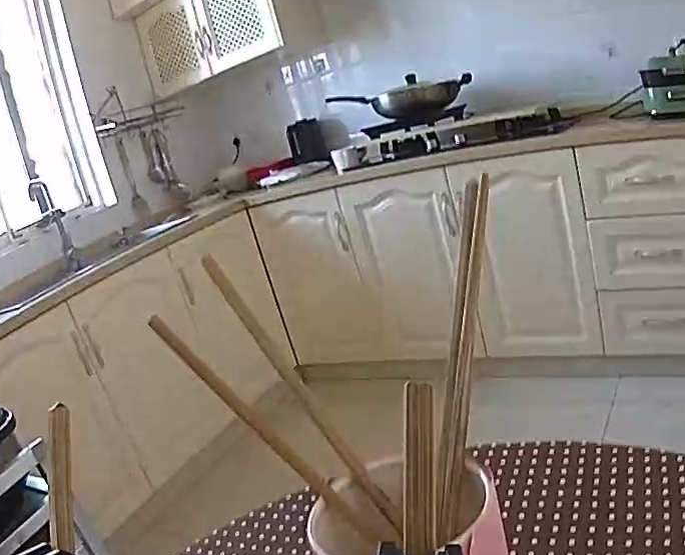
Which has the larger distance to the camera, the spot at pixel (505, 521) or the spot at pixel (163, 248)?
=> The spot at pixel (163, 248) is more distant.
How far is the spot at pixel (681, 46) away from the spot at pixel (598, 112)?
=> They're about 0.37 meters apart.
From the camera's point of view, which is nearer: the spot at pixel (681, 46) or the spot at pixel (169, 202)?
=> the spot at pixel (681, 46)
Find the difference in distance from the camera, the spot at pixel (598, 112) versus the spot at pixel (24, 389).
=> Depth difference is 0.46 meters.
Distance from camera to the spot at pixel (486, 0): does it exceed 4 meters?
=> no
